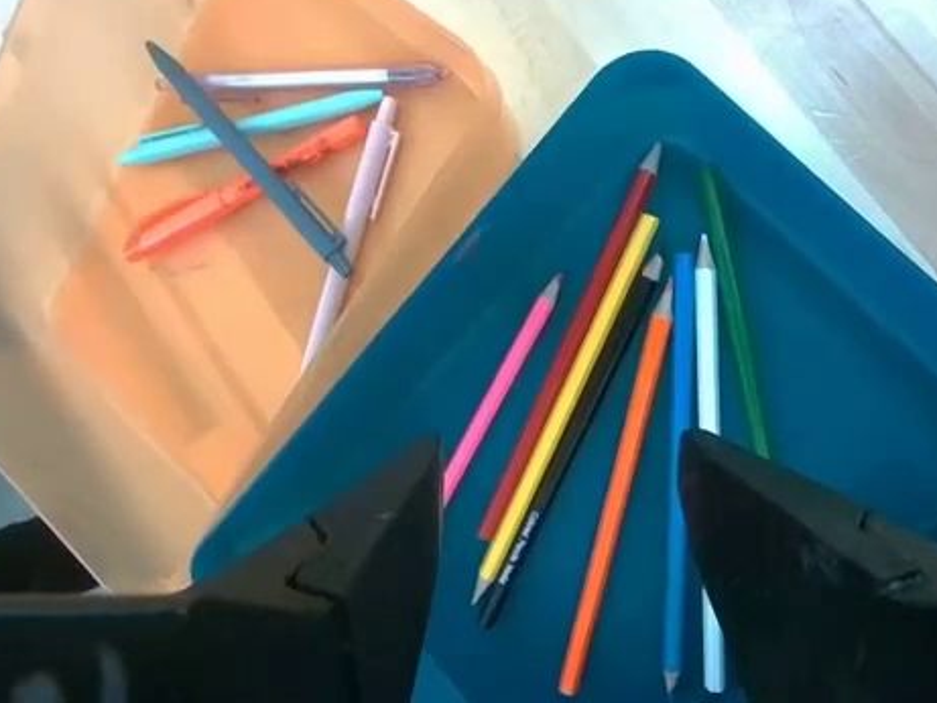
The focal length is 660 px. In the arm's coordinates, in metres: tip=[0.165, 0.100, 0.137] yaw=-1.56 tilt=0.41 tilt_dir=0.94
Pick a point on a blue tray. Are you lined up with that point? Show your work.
Blue tray: pixel (917, 417)
Going straight down, the gripper lands at: (653, 349)
Error right in the image ≈ 0.090 m
Error up in the image ≈ -0.021 m
Image right, in the arm's axes = (cos(yaw), sin(yaw)) = (cos(-1.56), sin(-1.56)) = (0.011, -1.000)
Image up, in the arm's axes = (-sin(yaw), cos(yaw)) = (1.000, 0.011)
Move = error right × image right + error up × image up = 0.090 × (0.011, -1.000) + (-0.021) × (1.000, 0.011) = (-0.020, -0.090) m
Goal = tip + move = (0.165, 0.100) + (-0.020, -0.090) = (0.145, 0.010) m
Distance to move = √((-0.020)² + (-0.090)²) = 0.092 m
Lined up (within 0.02 m)? 0.092 ≥ 0.02, so no
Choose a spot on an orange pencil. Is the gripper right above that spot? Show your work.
Orange pencil: pixel (661, 320)
Going straight down, the gripper lands at: (653, 349)
Error right in the image ≈ 0.002 m
Error up in the image ≈ 0.011 m
Image right, in the arm's axes = (cos(yaw), sin(yaw)) = (cos(-1.56), sin(-1.56)) = (0.011, -1.000)
Image up, in the arm's axes = (-sin(yaw), cos(yaw)) = (1.000, 0.011)
Move = error right × image right + error up × image up = 0.002 × (0.011, -1.000) + 0.011 × (1.000, 0.011) = (0.011, -0.002) m
Goal = tip + move = (0.165, 0.100) + (0.011, -0.002) = (0.176, 0.098) m
Distance to move = √(0.011² + (-0.002)²) = 0.011 m
Lined up (within 0.02 m)? 0.011 < 0.02, so yes
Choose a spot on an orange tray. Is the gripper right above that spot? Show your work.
Orange tray: pixel (104, 364)
Going straight down, the gripper lands at: (653, 349)
Error right in the image ≈ -0.281 m
Error up in the image ≈ -0.023 m
Image right, in the arm's axes = (cos(yaw), sin(yaw)) = (cos(-1.56), sin(-1.56)) = (0.011, -1.000)
Image up, in the arm's axes = (-sin(yaw), cos(yaw)) = (1.000, 0.011)
Move = error right × image right + error up × image up = -0.281 × (0.011, -1.000) + (-0.023) × (1.000, 0.011) = (-0.026, 0.281) m
Goal = tip + move = (0.165, 0.100) + (-0.026, 0.281) = (0.139, 0.381) m
Distance to move = √((-0.026)² + 0.281²) = 0.282 m
Lined up (within 0.02 m)? 0.282 ≥ 0.02, so no
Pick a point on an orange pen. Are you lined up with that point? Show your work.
Orange pen: pixel (177, 222)
Going straight down, the gripper lands at: (653, 349)
Error right in the image ≈ -0.225 m
Error up in the image ≈ 0.050 m
Image right, in the arm's axes = (cos(yaw), sin(yaw)) = (cos(-1.56), sin(-1.56)) = (0.011, -1.000)
Image up, in the arm's axes = (-sin(yaw), cos(yaw)) = (1.000, 0.011)
Move = error right × image right + error up × image up = -0.225 × (0.011, -1.000) + 0.050 × (1.000, 0.011) = (0.048, 0.226) m
Goal = tip + move = (0.165, 0.100) + (0.048, 0.226) = (0.213, 0.326) m
Distance to move = √(0.048² + 0.226²) = 0.231 m
Lined up (within 0.02 m)? 0.231 ≥ 0.02, so no
